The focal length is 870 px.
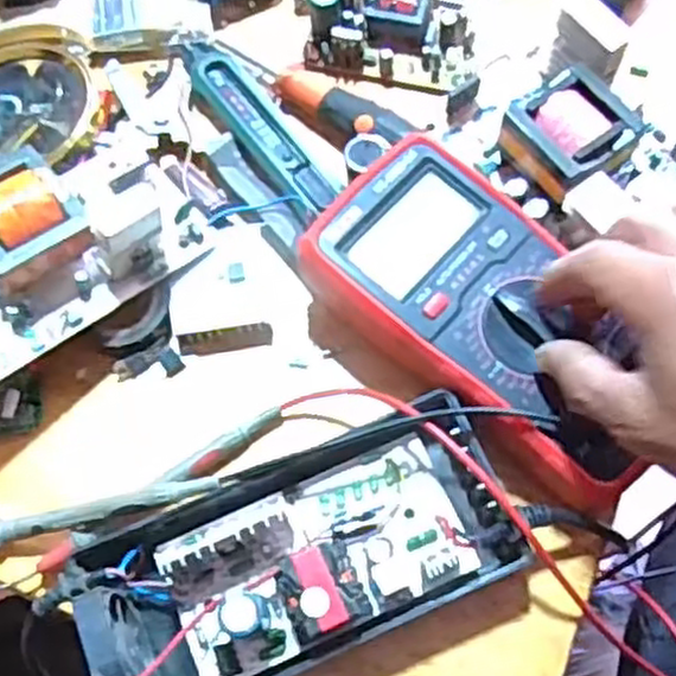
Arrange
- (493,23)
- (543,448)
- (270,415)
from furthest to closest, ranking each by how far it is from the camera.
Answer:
(493,23), (270,415), (543,448)

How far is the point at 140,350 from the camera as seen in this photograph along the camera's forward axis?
432 mm

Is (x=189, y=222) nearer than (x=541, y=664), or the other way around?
(x=541, y=664)

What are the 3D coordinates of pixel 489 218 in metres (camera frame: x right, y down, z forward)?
(0.070, -0.055, 0.402)

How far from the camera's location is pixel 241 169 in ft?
1.516

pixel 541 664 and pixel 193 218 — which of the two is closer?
pixel 541 664

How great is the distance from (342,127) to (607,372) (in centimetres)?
20.9

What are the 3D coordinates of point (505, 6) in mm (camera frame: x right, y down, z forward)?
(95, -188, 489)

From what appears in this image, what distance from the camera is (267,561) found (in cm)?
38.5

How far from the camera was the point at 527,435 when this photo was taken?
0.372 meters

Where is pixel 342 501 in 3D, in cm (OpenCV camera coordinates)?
(0.2, 7.3, 39.1)

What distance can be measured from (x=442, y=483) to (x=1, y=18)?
1.200 feet

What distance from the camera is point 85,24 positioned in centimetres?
50.2

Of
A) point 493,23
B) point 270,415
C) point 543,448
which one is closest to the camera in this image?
point 543,448

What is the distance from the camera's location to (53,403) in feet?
1.412

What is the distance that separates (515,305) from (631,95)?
172 mm

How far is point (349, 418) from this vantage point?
1.363 ft

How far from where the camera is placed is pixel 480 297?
38.9 centimetres

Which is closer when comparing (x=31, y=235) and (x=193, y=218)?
(x=31, y=235)

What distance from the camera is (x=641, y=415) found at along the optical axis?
1.005ft

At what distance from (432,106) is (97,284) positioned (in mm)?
205

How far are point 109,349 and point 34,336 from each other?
0.139 feet

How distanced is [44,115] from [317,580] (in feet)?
0.971
